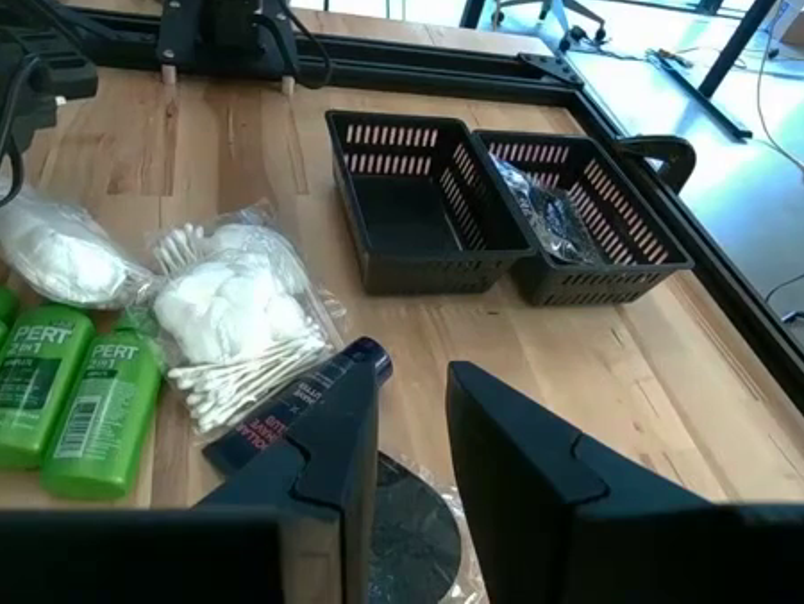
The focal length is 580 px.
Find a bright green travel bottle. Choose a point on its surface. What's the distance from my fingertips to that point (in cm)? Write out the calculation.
Where the fingertips would meet: at (422, 380), depth: about 10.9 cm
Bright green travel bottle: at (90, 469), depth: about 24.3 cm
Forward = object depth - fingertip depth = 24.3 - 10.9 = 13.4 cm
Right of the fingertips: about -12.7 cm
Down from the fingertips: about 6.0 cm
Distance = sqrt(forward^2 + right^2 + down^2) = sqrt(13.4^2 + (-12.7)^2 + 6.0^2) = 19.4 cm
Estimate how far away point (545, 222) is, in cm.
41.0
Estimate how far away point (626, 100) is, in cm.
282.1
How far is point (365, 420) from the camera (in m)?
0.079
